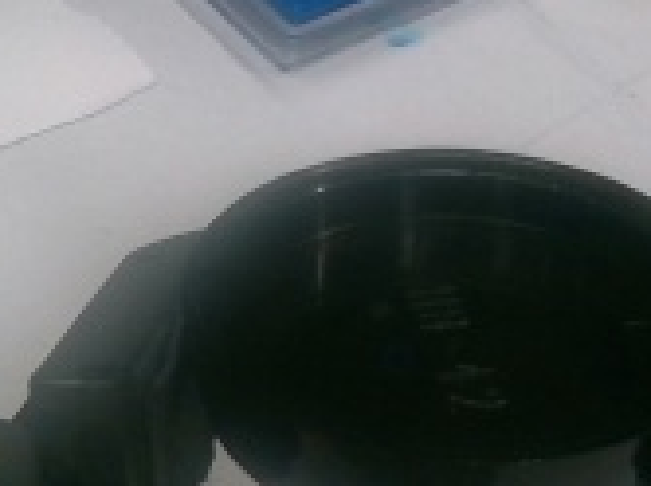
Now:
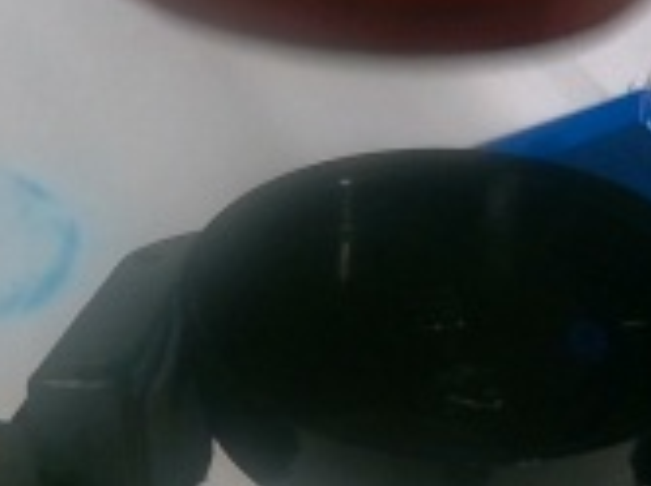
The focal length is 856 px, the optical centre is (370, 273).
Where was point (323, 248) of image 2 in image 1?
moved
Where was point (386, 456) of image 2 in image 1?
on the gripper
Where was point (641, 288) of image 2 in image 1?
on the gripper
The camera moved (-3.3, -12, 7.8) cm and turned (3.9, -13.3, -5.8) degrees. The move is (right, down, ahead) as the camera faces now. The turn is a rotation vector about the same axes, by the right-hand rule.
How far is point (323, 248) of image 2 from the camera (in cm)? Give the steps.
Match in image 1: it moved, so can't triangulate
Depth by eye: about 9.4 cm
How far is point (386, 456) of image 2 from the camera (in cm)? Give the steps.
Match in image 1: it moves with the camera, so can't triangulate
Depth by eye: about 6.9 cm
